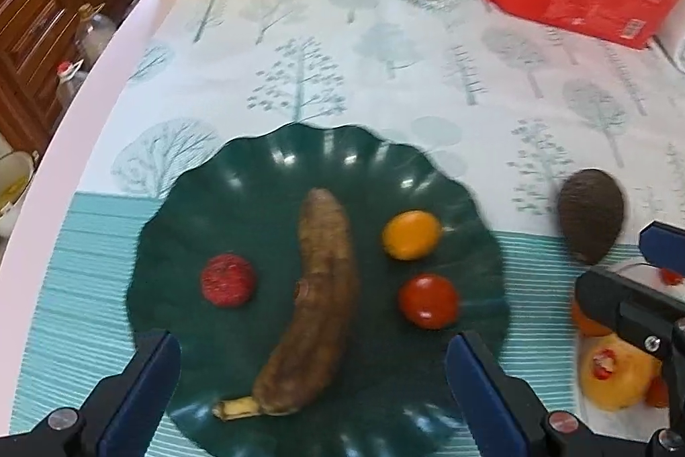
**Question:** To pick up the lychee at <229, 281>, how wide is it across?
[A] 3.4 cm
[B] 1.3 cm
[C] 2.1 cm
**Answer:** A

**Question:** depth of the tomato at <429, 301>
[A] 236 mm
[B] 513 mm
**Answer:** A

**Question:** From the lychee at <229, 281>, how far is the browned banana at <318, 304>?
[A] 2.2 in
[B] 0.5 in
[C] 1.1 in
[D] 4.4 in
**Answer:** A

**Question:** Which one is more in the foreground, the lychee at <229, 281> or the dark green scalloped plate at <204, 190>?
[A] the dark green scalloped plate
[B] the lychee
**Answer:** B

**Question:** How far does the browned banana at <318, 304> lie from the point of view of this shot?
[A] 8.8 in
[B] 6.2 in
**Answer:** A

